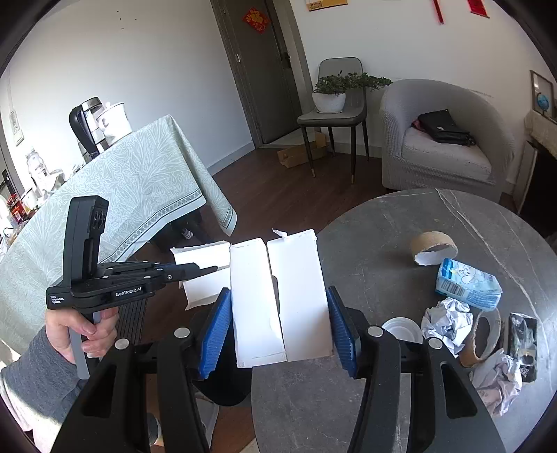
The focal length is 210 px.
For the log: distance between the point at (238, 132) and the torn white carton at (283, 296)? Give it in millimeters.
around 2312 millimeters
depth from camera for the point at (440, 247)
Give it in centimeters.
around 17.7 centimeters
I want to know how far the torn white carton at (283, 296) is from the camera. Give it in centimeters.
around 10.8 centimeters
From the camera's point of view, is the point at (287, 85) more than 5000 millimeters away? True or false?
false
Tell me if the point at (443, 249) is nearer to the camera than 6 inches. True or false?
false
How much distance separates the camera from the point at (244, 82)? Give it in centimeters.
around 181.7 centimeters
